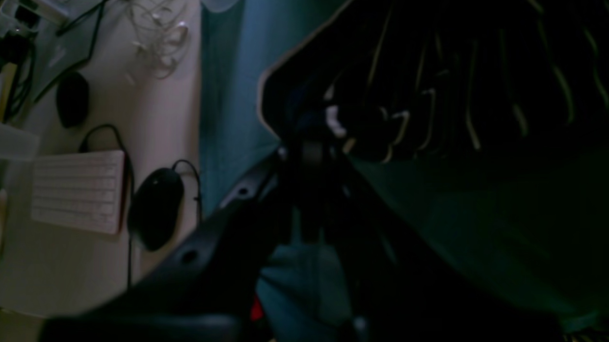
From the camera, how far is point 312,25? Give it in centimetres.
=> 28.8cm
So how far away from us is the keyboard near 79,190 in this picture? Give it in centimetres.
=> 43.6cm
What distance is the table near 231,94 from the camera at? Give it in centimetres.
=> 32.6cm
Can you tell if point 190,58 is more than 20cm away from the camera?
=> yep
